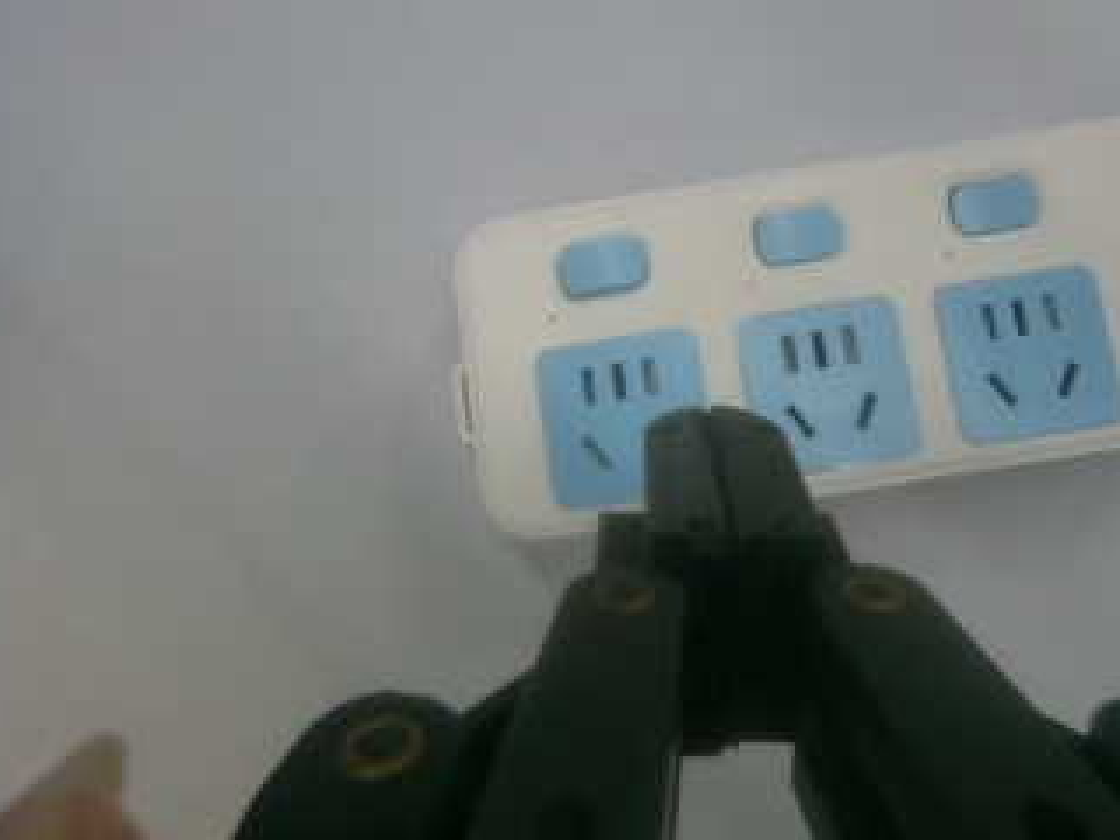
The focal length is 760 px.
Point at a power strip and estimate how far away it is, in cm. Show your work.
Pixel: (971, 306)
Endpoints: (832, 167), (882, 485)
Size in pixels = sqrt((882 - 832)^2 + (485 - 167)^2) = 322 px
True size ≈ 6.9 cm
Depth = focal length * true size / size in pixels = 760 * 6.9 / 322 = 16.3 cm
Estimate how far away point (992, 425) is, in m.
0.15
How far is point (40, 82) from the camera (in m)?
0.21
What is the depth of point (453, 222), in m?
0.20
